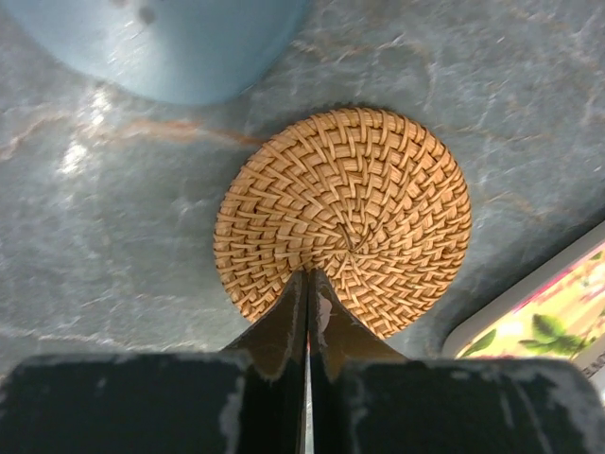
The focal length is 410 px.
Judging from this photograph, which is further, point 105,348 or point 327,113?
point 105,348

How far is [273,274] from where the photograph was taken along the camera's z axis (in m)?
0.146

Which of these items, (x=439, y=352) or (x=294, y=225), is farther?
(x=439, y=352)

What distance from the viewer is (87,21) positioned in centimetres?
11.1

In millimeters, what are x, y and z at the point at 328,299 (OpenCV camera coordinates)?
(7, 20, 112)

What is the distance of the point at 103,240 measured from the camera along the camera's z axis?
0.137m

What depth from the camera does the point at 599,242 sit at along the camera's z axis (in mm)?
168

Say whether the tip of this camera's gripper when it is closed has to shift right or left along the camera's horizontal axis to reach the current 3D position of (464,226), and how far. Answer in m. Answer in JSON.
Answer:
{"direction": "right", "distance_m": 0.059}

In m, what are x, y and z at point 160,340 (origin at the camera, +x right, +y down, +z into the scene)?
(-0.055, 0.044, 0.158)

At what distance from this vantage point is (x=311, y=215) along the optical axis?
0.457 ft

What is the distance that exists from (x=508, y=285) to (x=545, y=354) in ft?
0.172

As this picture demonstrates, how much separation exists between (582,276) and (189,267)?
0.175 m

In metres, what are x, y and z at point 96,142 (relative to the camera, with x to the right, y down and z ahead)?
(-0.062, -0.025, 0.124)

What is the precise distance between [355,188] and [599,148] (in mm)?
107

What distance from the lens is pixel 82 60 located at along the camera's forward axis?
0.376 feet

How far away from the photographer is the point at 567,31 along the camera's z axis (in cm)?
13.8

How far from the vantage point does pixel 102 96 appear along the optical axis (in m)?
0.119

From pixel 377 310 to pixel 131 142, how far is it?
0.106 m

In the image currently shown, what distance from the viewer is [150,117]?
0.124m

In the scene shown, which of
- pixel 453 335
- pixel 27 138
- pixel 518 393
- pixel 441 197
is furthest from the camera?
pixel 453 335

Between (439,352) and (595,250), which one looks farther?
(439,352)

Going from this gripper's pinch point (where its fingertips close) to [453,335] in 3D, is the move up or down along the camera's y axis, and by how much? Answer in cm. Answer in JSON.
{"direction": "down", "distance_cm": 3.0}

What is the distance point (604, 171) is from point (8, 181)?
21.9cm

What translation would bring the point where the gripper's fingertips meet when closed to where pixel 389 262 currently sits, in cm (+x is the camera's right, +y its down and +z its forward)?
(3.0, -0.6, 0.2)

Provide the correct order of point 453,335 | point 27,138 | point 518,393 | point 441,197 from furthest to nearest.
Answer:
1. point 453,335
2. point 441,197
3. point 27,138
4. point 518,393

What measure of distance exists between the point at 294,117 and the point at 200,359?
0.354 feet

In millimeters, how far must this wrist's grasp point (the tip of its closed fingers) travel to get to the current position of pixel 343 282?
13
